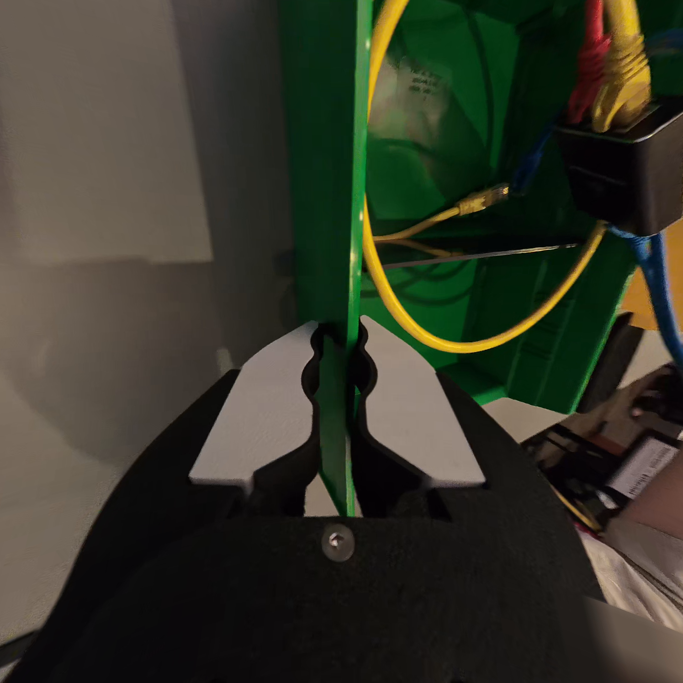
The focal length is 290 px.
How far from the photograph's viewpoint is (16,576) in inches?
7.18

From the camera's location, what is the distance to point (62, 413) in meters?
0.160

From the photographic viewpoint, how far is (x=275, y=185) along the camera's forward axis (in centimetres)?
16.5

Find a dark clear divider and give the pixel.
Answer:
(480,253)

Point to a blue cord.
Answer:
[661,295]

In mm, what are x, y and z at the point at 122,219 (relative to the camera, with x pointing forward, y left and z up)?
(141, 107, 60)

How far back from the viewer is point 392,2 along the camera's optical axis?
0.091 meters

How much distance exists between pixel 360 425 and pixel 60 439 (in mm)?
192

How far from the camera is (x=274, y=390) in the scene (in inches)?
3.41

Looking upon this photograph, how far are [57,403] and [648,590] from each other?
82.3cm

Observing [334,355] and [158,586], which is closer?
[158,586]

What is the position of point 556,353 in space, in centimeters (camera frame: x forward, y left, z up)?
(23.8, -17.8, -1.0)

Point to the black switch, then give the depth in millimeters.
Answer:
[624,177], 137 millimeters

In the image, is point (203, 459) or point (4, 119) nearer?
point (203, 459)

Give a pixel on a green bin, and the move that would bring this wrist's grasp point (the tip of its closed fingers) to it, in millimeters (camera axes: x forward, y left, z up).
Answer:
(318, 185), offset (-24, 8, 57)

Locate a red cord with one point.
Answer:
(591,85)

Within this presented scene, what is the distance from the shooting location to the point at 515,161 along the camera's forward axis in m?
0.221

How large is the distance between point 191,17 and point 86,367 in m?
0.175

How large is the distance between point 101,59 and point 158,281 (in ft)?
0.303

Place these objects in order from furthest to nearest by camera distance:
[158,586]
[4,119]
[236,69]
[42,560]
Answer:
[42,560] > [236,69] > [4,119] > [158,586]

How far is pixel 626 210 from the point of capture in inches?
5.87

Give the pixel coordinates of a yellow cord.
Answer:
(462, 345)

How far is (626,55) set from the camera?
11.2cm
